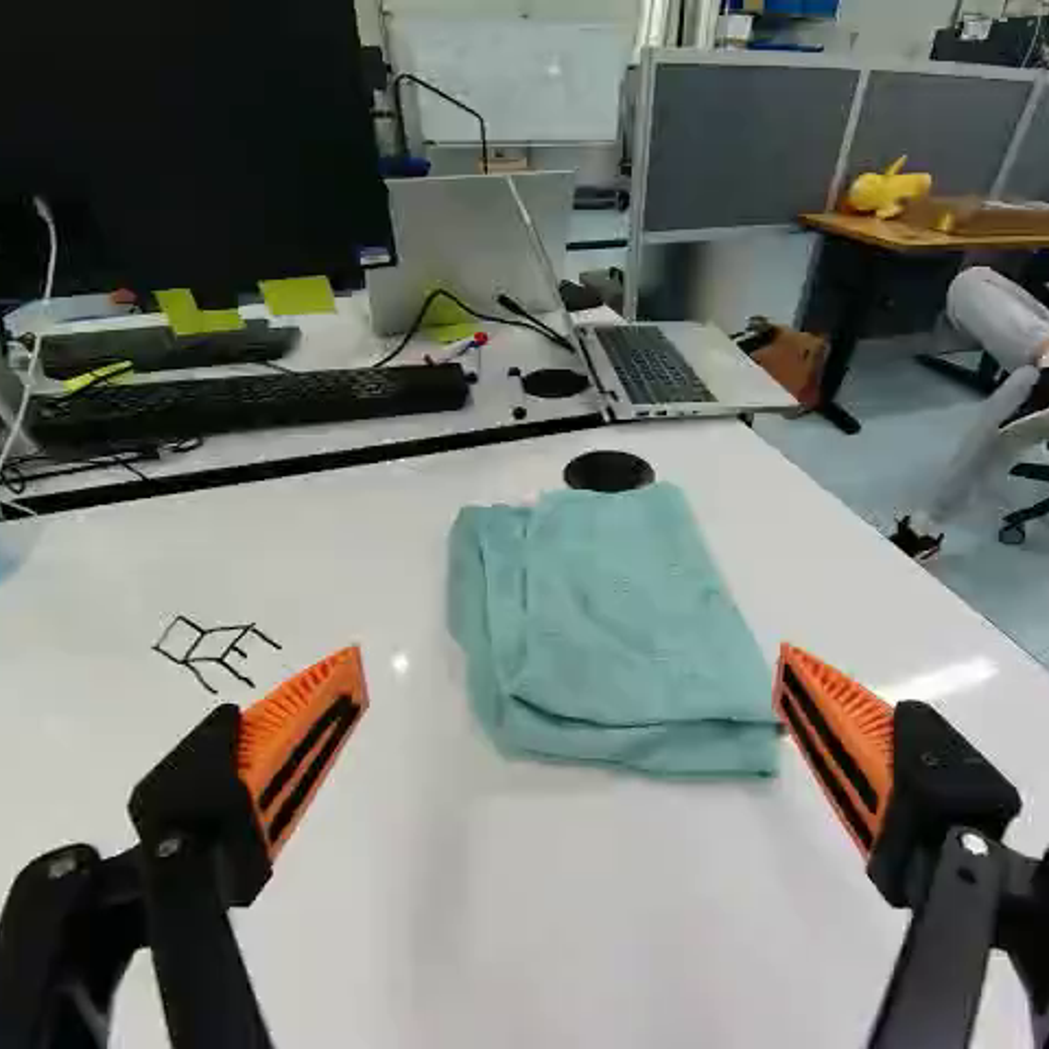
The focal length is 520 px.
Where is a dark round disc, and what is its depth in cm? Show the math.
Pixel: (608, 468)
Opposite edges: (562, 472), (654, 472)
Size in pixels = 654 − 562 = 92 px
True size ≈ 9.2 cm
Distance = focal length × true size / size in pixels = 520 × 9.2 / 92 = 52.0 cm
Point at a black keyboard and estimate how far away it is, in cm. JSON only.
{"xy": [254, 398], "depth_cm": 58.1}
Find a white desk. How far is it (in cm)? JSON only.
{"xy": [438, 877], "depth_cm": 24.3}
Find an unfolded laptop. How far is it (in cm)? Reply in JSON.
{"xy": [665, 368], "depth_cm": 68.5}
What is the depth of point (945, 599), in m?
0.388
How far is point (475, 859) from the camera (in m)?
0.250
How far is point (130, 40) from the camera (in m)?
0.426
